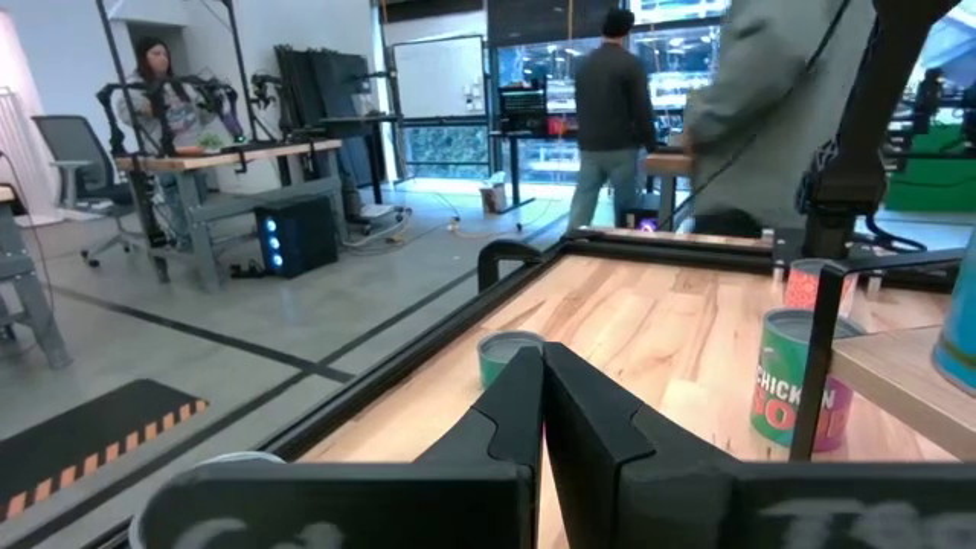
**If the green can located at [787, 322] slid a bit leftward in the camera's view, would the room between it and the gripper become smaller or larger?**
Smaller.

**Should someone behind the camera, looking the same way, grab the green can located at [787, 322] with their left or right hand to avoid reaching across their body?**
Right.

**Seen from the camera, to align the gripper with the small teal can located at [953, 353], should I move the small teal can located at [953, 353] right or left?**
Left.

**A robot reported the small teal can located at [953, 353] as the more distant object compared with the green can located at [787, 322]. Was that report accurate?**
No.

